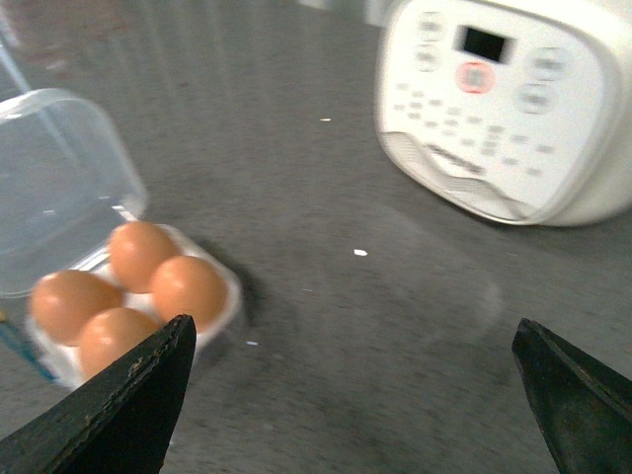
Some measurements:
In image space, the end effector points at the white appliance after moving up.
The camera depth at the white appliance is 22.2 cm.
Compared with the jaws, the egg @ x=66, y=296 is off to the left.
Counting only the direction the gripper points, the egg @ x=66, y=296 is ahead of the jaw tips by 9.3 cm.
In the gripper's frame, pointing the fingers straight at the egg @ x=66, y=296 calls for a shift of 14.5 cm to the left and 6.3 cm down.
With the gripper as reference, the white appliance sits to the right.
